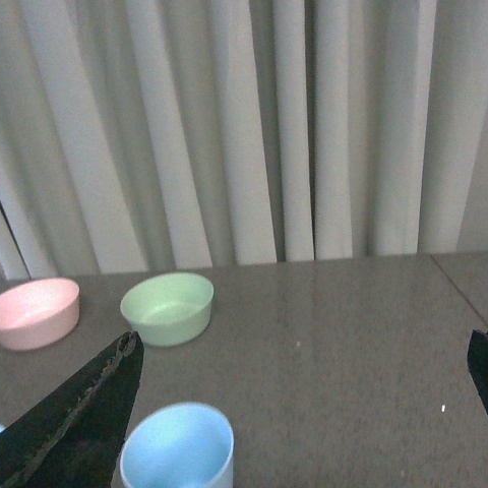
The blue cup located at column 181, row 446 is the target. How far do I shift sideways and vertically to align, in metres? Number only. Use signs: + is right and down.
[-0.071, +0.220]

Measured only along the gripper's pointing direction, how far away from the fingertips is the blue cup located at column 181, row 446, in metres? Number only.
0.117

